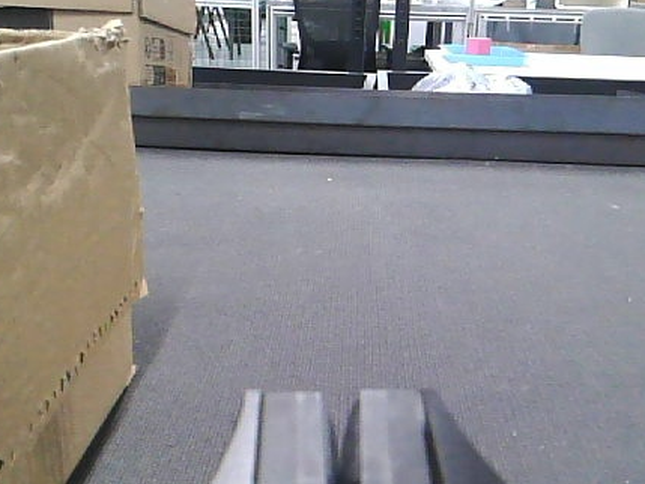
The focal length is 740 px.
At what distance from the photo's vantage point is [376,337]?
494mm

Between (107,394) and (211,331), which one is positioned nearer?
(107,394)

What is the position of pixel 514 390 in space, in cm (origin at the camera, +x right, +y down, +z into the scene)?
(11.3, 8.7, 43.5)

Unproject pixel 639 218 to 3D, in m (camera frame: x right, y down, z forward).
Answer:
(0.316, -0.023, 0.740)

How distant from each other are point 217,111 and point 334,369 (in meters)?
0.626

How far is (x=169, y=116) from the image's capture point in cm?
101.7

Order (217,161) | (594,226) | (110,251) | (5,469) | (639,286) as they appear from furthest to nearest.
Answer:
(217,161) > (594,226) > (639,286) > (110,251) > (5,469)

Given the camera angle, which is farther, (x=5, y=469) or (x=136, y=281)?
(x=136, y=281)

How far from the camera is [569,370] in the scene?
45.6 centimetres

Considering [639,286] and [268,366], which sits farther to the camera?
[639,286]

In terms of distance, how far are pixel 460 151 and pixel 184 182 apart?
1.251ft

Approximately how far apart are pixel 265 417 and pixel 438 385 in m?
0.375

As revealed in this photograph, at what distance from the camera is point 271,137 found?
1021 millimetres

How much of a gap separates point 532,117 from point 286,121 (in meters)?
0.328

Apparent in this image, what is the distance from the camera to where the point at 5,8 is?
0.914 m

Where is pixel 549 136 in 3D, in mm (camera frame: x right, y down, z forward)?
(303, -141, 992)

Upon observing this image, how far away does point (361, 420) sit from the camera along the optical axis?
0.332 ft

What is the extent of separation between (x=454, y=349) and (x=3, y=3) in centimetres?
71.7

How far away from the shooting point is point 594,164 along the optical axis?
98.6 cm

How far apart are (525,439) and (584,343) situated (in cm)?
12.8

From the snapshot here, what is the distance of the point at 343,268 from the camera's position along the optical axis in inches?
24.01

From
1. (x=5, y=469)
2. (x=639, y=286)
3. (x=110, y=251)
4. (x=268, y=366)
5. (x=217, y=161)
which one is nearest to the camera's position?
(x=5, y=469)

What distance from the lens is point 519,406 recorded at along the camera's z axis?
1.370ft
